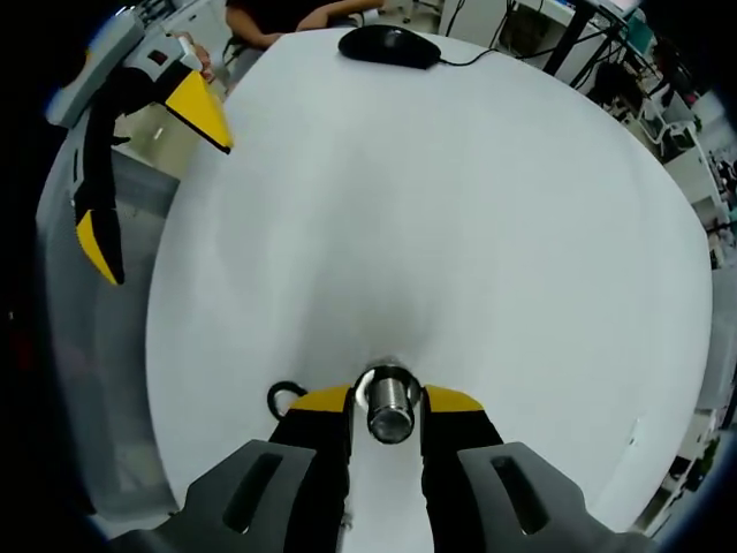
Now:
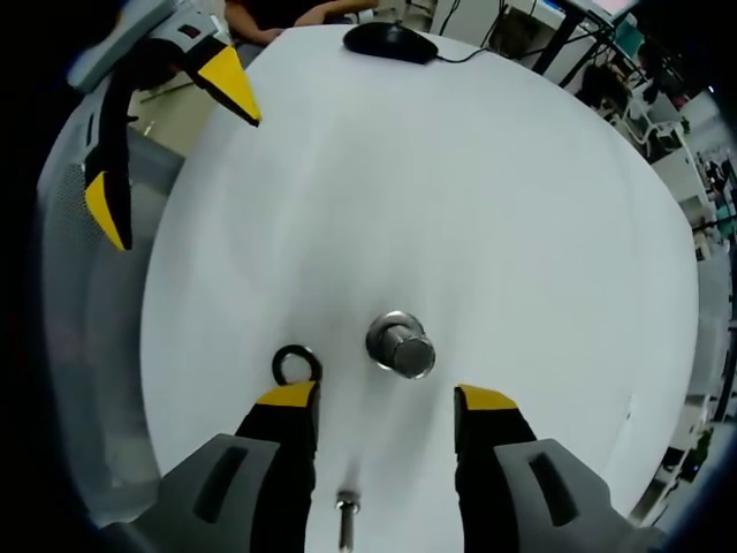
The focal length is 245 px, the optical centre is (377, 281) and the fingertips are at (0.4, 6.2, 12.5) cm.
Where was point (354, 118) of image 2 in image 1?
[350, 131]
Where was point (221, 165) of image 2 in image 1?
[215, 187]
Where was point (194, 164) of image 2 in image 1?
[188, 187]
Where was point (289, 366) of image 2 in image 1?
[281, 400]
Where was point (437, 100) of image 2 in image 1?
[439, 108]
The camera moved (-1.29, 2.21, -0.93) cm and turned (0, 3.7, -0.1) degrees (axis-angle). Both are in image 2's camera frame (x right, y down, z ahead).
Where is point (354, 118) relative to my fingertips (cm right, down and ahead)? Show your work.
Match in image 1: (350, 131)
Lens distortion: large, but it mostly cancels out here
With the camera's turn undone = (350, 131) rotated by (0, -3.7, 0.1) degrees = (334, 130)
Parallax in x = 334 - 354 = -20 px
Pixels from centre = 334 - 377 = -43 px
Depth = (focal length * move right - pixels from centre * move ahead) / parallax = (245 * (-1.29) - (-43) * (-0.93)) / (-20) = (-316.05 - 39.99) / (-20) = -356.04 / (-20) = 17.8 cm
Right of the camera ~ -2.0 cm
Down from the camera ~ -14.2 cm
Offset = (right, down, depth) - fingertips = (-2.0, -14.2, 17.8) - (0.4, 6.2, 12.5) = (-2.4, -20.4, 5.3) cm
Between the fingers? no
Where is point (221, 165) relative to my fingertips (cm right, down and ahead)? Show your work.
Match in image 1: (215, 187)
Lens distortion: large, but it mostly cancels out here
With the camera's turn undone = (215, 187) rotated by (0, -3.7, 0.1) degrees = (191, 182)
Parallax in x = 191 - 221 = -30 px
Pixels from centre = 191 - 377 = -186 px
Depth = (focal length * move right - pixels from centre * move ahead) / parallax = (245 * (-1.29) - (-186) * (-0.93)) / (-30) = (-316.05 - 172.98) / (-30) = -489.03 / (-30) = 16.3 cm
Right of the camera ~ -13.5 cm
Down from the camera ~ -10.1 cm
Offset = (right, down, depth) - fingertips = (-13.5, -10.1, 16.3) - (0.4, 6.2, 12.5) = (-13.9, -16.3, 3.8) cm
Between the fingers? no
